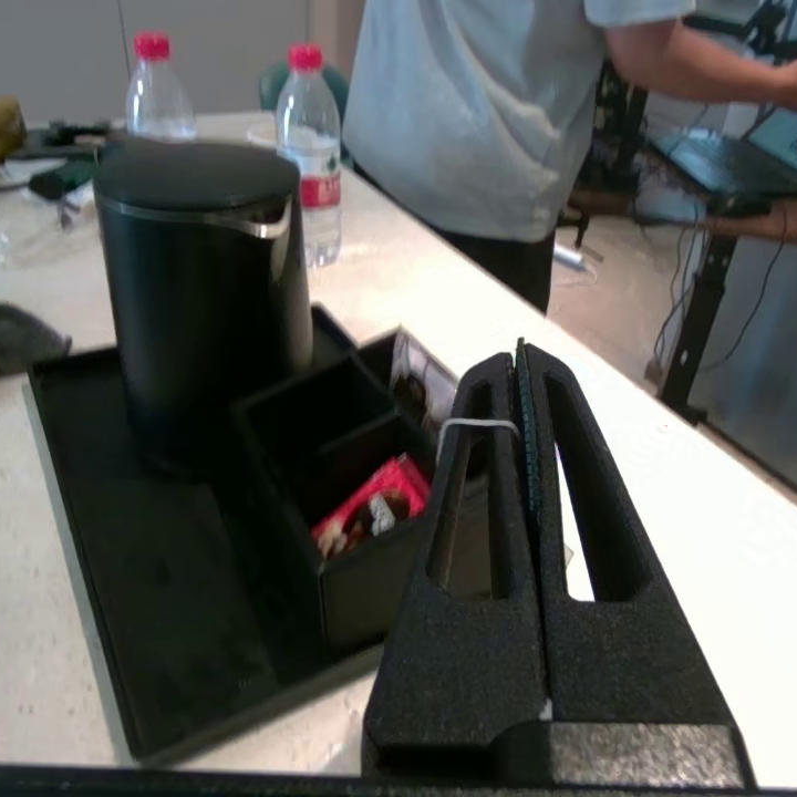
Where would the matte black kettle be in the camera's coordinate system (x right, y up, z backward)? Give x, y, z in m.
-0.142, 0.108, -0.385

